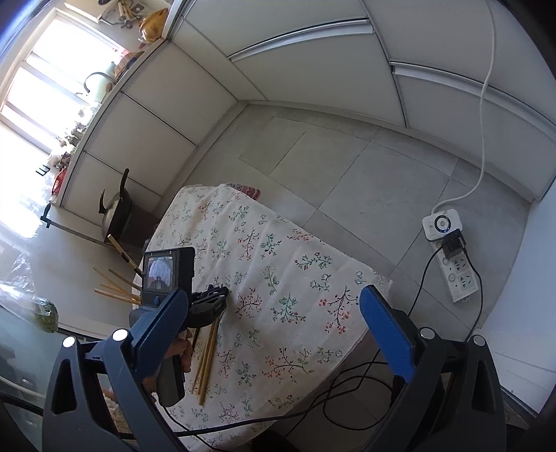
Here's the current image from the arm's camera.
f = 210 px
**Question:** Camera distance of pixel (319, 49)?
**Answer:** 40.3 cm

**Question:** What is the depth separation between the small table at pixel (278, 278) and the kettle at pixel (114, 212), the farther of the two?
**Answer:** 54.3 cm

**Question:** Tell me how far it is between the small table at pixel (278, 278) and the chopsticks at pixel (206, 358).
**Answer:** 21.3 cm

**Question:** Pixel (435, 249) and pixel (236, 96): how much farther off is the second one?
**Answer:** 77.5 cm

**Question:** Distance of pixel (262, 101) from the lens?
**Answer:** 101.5 cm

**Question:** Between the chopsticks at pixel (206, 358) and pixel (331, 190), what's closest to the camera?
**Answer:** the chopsticks at pixel (206, 358)

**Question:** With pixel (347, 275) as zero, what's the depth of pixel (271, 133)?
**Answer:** 70.3 cm

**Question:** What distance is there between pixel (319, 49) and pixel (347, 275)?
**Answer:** 55.1 cm

